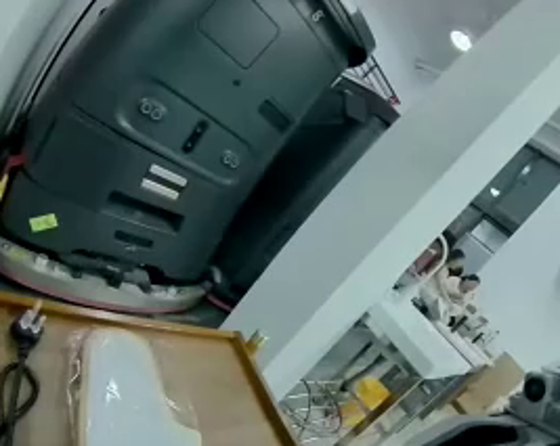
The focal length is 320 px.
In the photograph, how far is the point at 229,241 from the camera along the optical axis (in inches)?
49.35

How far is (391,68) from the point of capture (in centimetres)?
578.1

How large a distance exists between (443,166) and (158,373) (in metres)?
0.71

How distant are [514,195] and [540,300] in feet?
7.42

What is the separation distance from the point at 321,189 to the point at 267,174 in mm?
229

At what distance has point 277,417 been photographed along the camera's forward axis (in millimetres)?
379

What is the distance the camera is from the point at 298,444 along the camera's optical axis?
13.66 inches

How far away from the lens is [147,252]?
860 mm

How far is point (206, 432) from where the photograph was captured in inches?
12.31

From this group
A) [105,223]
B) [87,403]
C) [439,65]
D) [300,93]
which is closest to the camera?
[87,403]

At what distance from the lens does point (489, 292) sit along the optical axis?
4572 mm

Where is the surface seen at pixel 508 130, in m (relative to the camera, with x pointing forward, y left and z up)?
(0.696, -0.570, 0.275)

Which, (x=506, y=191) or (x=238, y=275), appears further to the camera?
(x=506, y=191)

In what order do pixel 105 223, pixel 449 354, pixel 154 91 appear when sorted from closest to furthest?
1. pixel 154 91
2. pixel 105 223
3. pixel 449 354

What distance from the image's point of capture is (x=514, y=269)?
14.590ft

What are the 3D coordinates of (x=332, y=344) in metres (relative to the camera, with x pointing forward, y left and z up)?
(0.911, -0.153, -0.372)

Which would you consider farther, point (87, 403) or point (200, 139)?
point (200, 139)

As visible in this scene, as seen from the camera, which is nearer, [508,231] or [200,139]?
[200,139]

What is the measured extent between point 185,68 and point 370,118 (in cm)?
66.5

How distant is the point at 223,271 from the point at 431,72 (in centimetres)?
636.0

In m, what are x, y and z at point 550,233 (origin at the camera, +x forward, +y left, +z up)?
(4.256, -4.617, 0.076)

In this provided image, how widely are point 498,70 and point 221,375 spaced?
0.95m

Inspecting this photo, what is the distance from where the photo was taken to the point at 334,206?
86.5 centimetres
